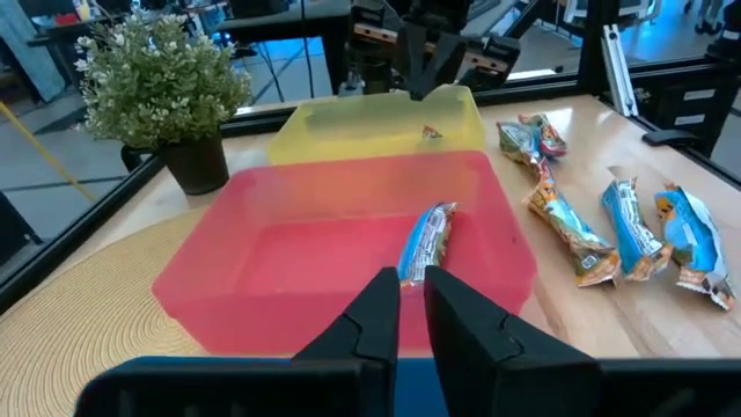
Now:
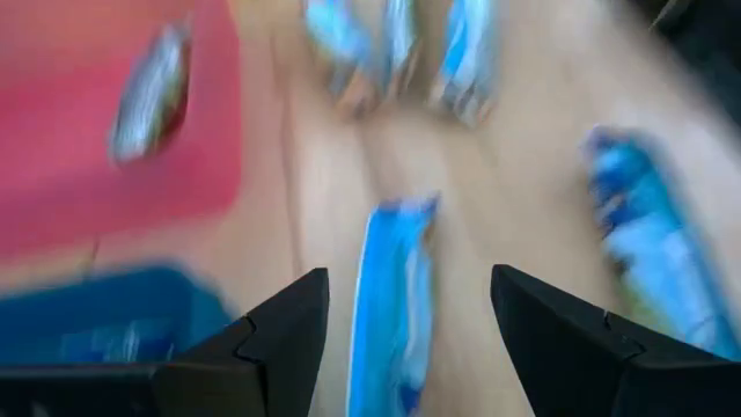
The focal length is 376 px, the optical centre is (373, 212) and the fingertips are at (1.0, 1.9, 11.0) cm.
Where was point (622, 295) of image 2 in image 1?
out of view
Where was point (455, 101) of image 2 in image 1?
[710, 288]
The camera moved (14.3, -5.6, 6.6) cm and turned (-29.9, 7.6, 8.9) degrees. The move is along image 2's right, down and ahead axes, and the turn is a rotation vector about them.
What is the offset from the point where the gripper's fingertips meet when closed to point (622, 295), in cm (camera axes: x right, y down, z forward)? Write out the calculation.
Match in image 1: out of view, so can't triangulate
Depth by eye ≈ 16.0 cm
Right of the camera = (x - centre x) × depth / focal length = (622 - 373) × 16.0 / 376 = 10.6 cm
Down from the camera = (y - centre y) × depth / focal length = (295 - 212) × 16.0 / 376 = 3.5 cm
From the fingertips = (right, down, depth) - fingertips = (10.6, 3.5, 16.0) - (1.0, 1.9, 11.0) = (9.6, 1.6, 5.0) cm
Between the fingers? no
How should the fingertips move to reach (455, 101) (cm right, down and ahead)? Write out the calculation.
Match in image 1: (710, 288)
Lens distortion: small
Corrected for the turn = (710, 288) rotated by (29.9, -7.6, -8.9) degrees = (639, 40)
Shift in x = 639 - 455 = 184 px
Pixels from centre = 639 - 373 = 266 px
Depth = (focal length × move right - pixels from centre × move ahead) / shift = (376 × 14.3 - 266 × 6.6) / 184 = (5376.8 - 1755.6) / 184 = 3621.2 / 184 = 19.7 cm
Right of the camera = (x - centre x) × depth / focal length = (455 - 373) × 19.7 / 376 = 4.3 cm
Down from the camera = (y - centre y) × depth / focal length = (101 - 212) × 19.7 / 376 = -5.8 cm
From the fingertips = (right, down, depth) - fingertips = (4.3, -5.8, 19.7) - (1.0, 1.9, 11.0) = (3.3, -7.7, 8.7) cm
Between the fingers? no
